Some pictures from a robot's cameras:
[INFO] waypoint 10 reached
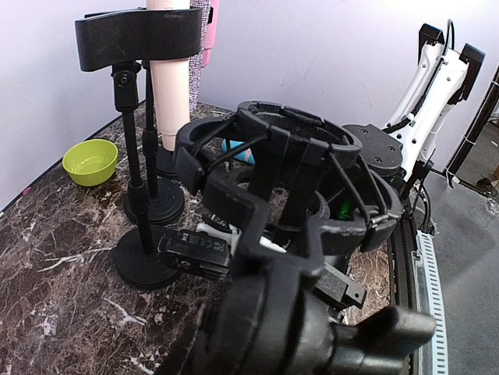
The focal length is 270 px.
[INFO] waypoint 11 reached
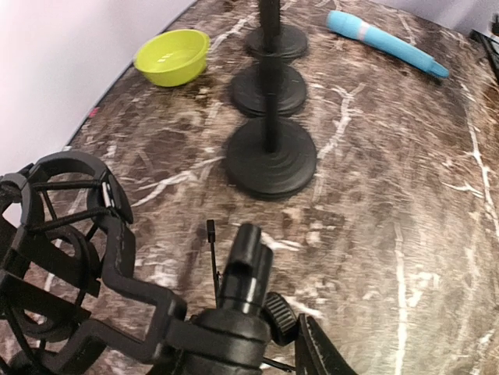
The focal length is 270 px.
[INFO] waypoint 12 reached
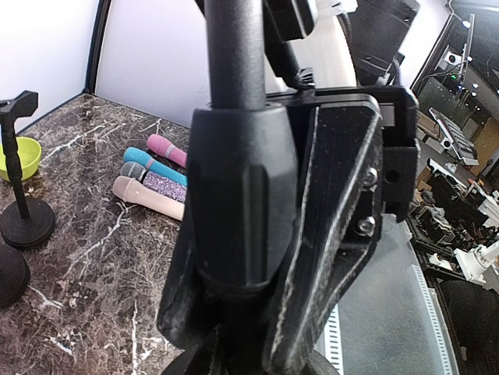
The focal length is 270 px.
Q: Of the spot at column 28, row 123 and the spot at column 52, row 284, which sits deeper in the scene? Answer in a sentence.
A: I think the spot at column 28, row 123.
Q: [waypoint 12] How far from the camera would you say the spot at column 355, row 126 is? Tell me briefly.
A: About 7.5 centimeters.
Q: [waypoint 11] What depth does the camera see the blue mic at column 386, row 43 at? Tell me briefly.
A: Estimated at 37.0 centimeters.
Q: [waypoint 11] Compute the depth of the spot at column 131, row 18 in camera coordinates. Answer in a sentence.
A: It's 40.6 centimeters away.
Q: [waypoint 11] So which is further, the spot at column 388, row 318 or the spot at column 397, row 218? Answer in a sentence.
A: I'd go with the spot at column 397, row 218.
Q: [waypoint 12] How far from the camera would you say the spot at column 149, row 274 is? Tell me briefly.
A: Around 40.5 centimeters.
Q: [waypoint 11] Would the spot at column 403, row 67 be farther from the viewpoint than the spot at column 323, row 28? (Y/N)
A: N
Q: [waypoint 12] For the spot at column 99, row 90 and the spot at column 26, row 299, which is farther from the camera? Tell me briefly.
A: The spot at column 99, row 90.
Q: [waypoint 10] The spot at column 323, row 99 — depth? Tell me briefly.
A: Somewhere near 74.1 centimeters.
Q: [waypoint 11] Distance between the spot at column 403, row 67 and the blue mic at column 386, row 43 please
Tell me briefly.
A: Roughly 5.1 centimeters.
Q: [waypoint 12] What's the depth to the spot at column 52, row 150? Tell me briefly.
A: Maybe 51.3 centimeters.
